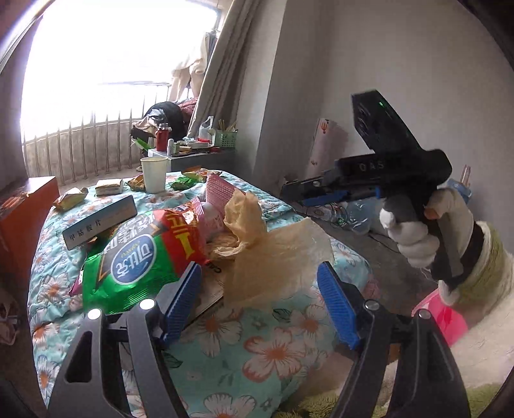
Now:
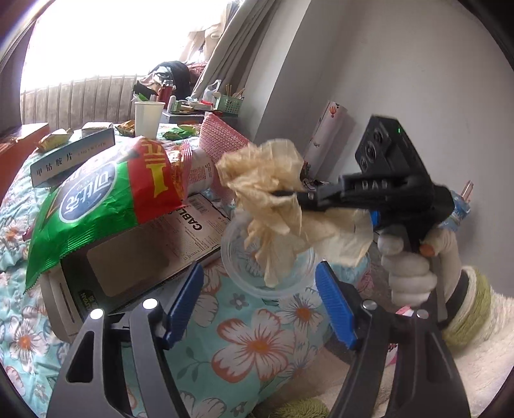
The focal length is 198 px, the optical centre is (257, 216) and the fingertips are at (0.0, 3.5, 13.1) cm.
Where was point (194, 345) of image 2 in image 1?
[228, 359]
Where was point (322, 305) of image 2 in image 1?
[327, 315]
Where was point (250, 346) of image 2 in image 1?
[270, 354]
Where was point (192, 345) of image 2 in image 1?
[226, 359]
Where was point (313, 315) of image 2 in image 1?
[319, 326]
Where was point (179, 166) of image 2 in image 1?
[196, 227]
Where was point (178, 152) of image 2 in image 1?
[192, 213]
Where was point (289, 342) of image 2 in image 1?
[301, 348]
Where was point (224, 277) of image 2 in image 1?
[245, 306]
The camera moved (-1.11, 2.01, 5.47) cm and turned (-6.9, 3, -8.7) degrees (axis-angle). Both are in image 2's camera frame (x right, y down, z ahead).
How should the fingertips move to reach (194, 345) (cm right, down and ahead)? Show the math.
Match in image 1: (228, 359)
Lens distortion: too large to triangulate
Depth by eye ≈ 12.5 cm
Right of the camera ≈ -4.9 cm
Down from the camera ≈ 10.1 cm
Offset = (right, down, depth) − fingertips = (-4.9, 10.1, 12.5) − (0.0, 3.5, 13.1) = (-4.9, 6.6, -0.6) cm
Between the fingers? no
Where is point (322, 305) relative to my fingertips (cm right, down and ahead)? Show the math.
Match in image 1: (327, 315)
Lens distortion: large, but it has little effect on this depth
Corrected for the turn = (327, 315) rotated by (6.9, -3, 8.7) degrees = (299, 294)
Parallax in x = 299 − 322 = -23 px
Pixels from centre = 299 − 257 = 42 px
Depth = (focal length × move right − pixels from centre × move ahead) ÷ parallax = (198 × (-1.11) − 42 × 5.47) ÷ (-23) = (-219.78 − 229.74) ÷ (-23) = -449.52 ÷ (-23) = 19.5 cm
Right of the camera ≈ 7.3 cm
Down from the camera ≈ 9.9 cm
Offset = (right, down, depth) − fingertips = (7.3, 9.9, 19.5) − (0.0, 3.5, 13.1) = (7.3, 6.4, 6.4) cm
Between the fingers? no
